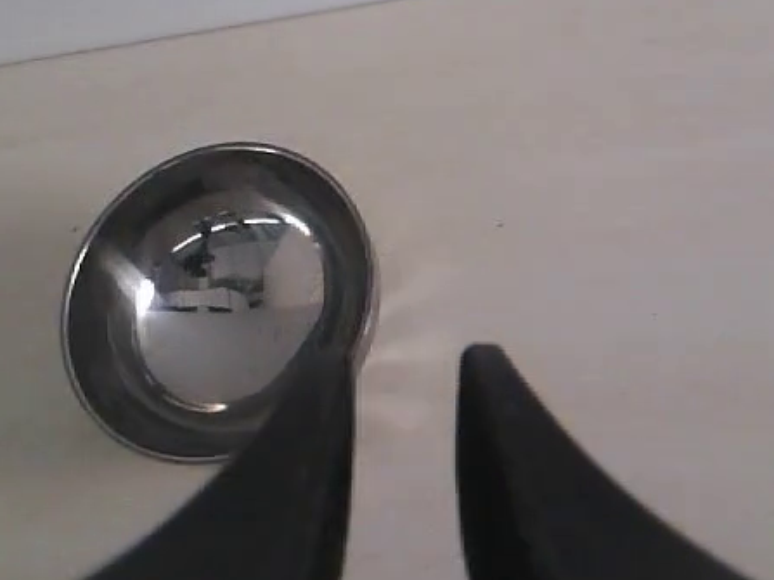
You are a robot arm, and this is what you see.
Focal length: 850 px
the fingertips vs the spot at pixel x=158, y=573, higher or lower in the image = higher
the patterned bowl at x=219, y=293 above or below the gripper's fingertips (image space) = above
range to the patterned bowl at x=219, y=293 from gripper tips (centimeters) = 27.1
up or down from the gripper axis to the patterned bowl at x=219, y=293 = down
